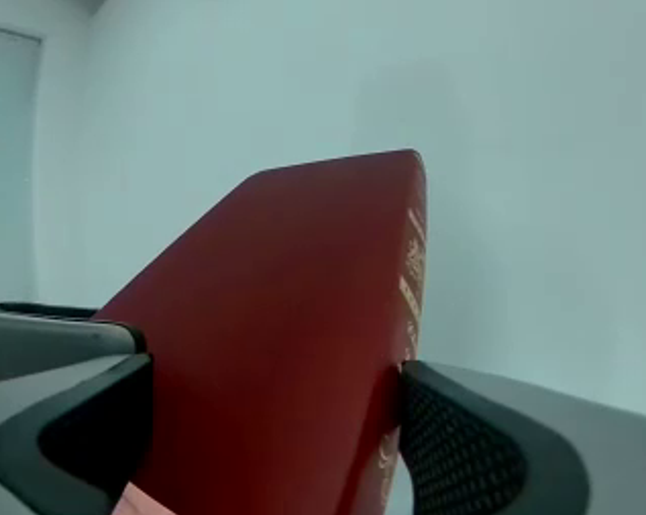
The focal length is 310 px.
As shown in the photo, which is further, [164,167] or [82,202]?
[82,202]

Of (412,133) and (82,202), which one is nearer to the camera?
(412,133)

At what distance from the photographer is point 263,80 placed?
2.403 ft

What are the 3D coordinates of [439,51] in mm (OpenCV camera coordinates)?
(246, -405, 534)

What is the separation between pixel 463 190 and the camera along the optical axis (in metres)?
0.563

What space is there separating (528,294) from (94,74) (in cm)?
200.0

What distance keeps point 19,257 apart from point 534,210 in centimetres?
199.0

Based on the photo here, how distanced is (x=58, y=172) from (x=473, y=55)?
1874 mm

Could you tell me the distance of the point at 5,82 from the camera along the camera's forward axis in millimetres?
929

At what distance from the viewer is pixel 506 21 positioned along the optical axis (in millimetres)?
462

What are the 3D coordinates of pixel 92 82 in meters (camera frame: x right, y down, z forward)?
(-1.213, -0.921, 1.209)

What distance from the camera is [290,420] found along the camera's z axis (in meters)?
0.084

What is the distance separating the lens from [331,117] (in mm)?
665

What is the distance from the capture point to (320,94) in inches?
26.31

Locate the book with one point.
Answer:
(274, 332)

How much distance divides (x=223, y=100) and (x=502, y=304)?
877mm

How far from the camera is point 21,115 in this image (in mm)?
1040

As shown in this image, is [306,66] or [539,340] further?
[306,66]
